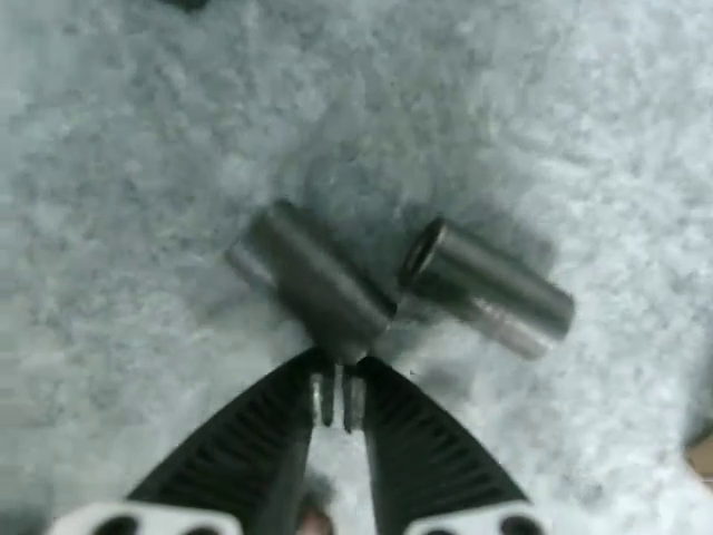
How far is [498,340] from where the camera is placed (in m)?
0.11

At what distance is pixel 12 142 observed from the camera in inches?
3.81

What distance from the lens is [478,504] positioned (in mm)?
81

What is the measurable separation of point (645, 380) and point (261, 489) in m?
0.09

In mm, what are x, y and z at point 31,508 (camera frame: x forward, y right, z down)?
(121, -82, 59)

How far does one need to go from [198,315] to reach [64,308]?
28 millimetres

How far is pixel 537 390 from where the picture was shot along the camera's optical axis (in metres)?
0.12

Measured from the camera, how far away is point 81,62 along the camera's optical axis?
0.306 feet

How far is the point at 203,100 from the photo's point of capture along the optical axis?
9.6cm

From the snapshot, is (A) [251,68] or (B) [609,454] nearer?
(A) [251,68]

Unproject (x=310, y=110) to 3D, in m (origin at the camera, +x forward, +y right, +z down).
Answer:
(0.097, -0.012, -0.030)

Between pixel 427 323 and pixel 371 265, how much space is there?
0.72 inches

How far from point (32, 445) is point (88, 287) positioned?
0.141 feet

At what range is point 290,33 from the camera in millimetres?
93

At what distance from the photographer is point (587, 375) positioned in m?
0.12

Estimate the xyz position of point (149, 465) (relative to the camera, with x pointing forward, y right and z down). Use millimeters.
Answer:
(119, -52, 47)

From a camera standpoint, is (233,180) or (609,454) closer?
(233,180)

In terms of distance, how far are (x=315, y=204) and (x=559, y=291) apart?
0.176 feet

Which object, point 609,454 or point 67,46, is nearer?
point 67,46

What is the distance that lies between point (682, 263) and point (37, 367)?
0.14 metres

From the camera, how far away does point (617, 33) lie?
0.10 m
